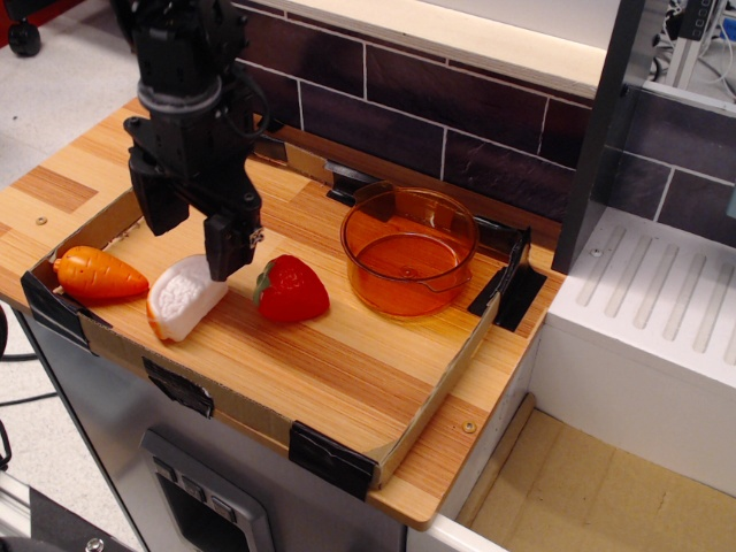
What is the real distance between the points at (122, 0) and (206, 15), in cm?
4.1
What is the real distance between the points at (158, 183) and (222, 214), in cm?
6.0
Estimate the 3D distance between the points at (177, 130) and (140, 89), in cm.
2.5
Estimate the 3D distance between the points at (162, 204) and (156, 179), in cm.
1.9
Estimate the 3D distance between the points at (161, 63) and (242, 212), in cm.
8.3
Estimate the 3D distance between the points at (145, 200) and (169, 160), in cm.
5.0
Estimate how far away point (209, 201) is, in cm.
37.5
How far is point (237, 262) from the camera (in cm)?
40.2
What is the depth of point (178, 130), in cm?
33.9
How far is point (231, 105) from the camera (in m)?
0.35
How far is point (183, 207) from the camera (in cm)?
42.7
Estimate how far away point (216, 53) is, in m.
0.32
